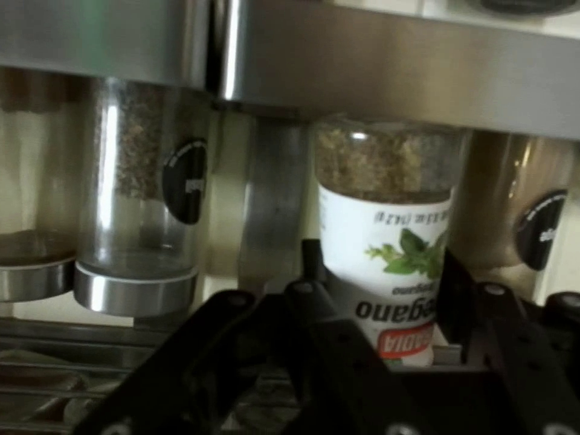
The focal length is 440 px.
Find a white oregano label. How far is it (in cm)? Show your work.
Location: (376, 236)
Edge pixels: (330, 272), (438, 283)
Size in the image = sqrt((438 - 330)^2 + (283 - 272)^2) = 109 px
Real size: about 3.3 cm
Distance = focal length * real size / size in the image = 440 * 3.3 / 109 = 13.3 cm
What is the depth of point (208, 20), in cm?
10.6
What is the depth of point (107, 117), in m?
0.145
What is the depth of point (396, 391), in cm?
7.8
